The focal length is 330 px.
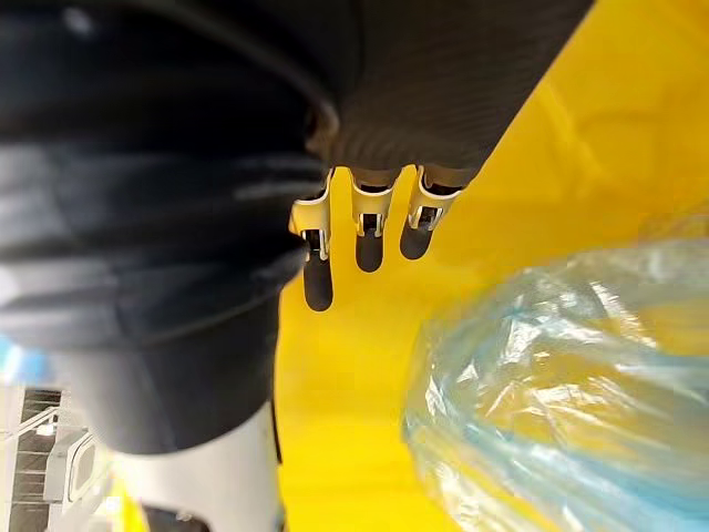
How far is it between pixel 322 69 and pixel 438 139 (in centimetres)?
3.5

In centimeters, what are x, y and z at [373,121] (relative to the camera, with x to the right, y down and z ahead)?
(0.6, -3.2, 6.7)

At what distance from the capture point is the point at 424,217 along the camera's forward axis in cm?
13.2

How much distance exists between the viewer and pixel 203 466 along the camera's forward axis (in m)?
0.06

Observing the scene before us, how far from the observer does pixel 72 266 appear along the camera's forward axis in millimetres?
45

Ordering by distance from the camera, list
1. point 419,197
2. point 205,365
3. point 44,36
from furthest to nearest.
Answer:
point 419,197, point 205,365, point 44,36

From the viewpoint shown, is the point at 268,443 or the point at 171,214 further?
the point at 268,443

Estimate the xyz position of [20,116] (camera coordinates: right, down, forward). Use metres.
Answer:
(-0.035, -0.018, 0.036)

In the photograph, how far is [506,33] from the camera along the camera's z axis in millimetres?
51

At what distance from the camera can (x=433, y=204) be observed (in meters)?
0.12

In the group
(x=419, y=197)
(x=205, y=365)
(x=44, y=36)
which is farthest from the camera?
(x=419, y=197)

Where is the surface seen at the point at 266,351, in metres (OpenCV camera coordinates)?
(-0.015, 0.014, 0.063)

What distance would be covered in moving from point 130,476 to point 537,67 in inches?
4.12

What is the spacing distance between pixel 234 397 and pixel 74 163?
0.139ft

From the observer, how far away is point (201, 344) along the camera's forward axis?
5.3 centimetres

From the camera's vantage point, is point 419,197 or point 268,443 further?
point 419,197

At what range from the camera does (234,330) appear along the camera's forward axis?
5.6 centimetres

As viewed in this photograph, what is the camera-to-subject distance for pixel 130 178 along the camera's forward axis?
0.136 feet

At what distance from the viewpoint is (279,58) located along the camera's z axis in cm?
4.4

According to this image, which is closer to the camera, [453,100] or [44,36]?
[44,36]

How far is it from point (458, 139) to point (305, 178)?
0.131 feet

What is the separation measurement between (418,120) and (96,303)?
0.07 m

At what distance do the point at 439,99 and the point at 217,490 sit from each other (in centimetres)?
8.4
